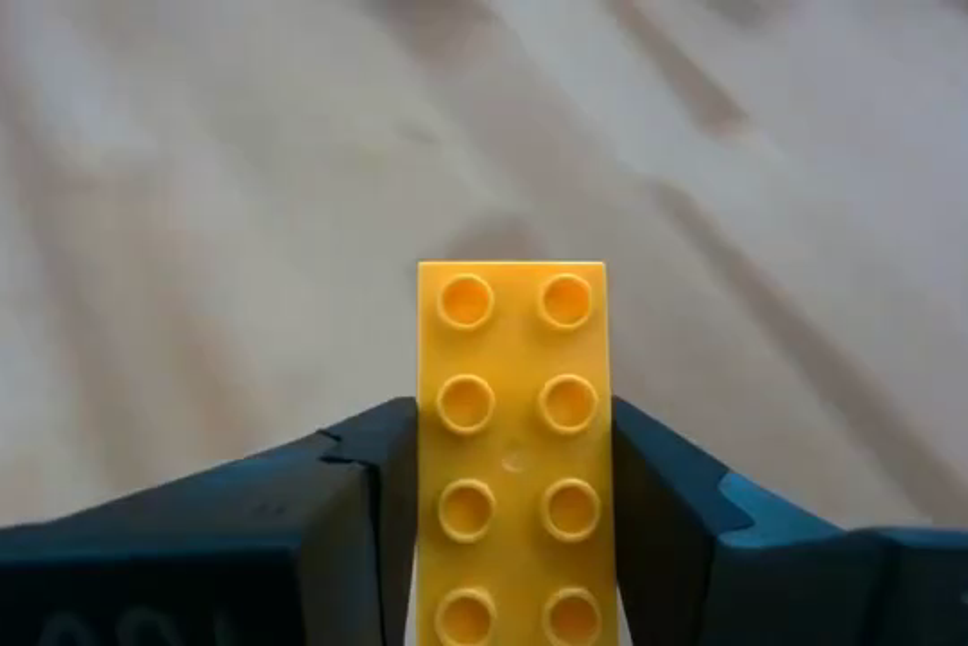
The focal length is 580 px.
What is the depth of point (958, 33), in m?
0.188
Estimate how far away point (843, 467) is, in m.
0.170
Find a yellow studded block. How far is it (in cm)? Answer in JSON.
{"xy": [513, 392], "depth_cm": 9.5}
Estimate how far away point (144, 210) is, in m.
0.267
